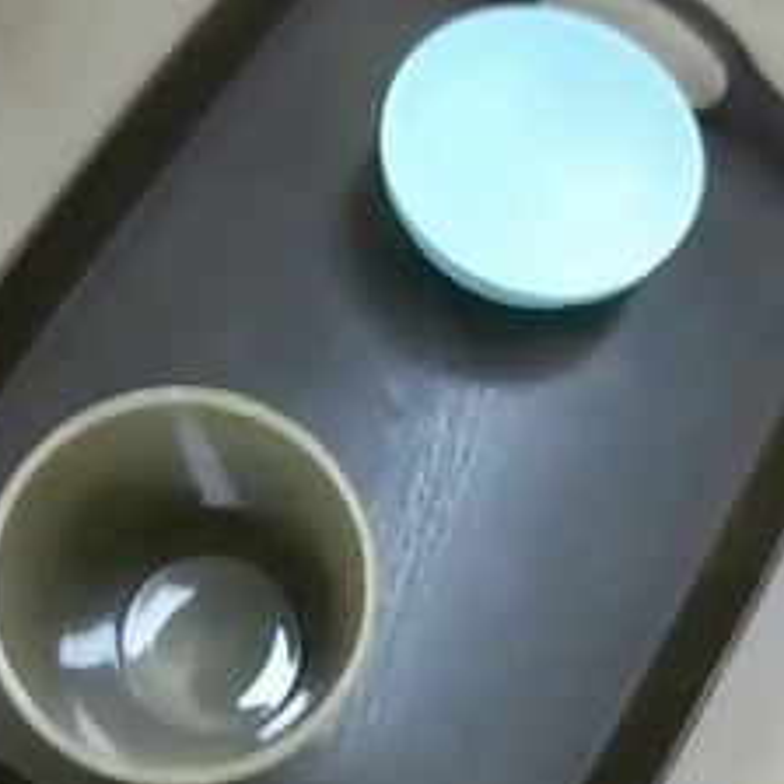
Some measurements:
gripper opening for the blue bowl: 11.3 centimetres.
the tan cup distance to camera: 42.6 centimetres.
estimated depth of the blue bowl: 43.1 centimetres.
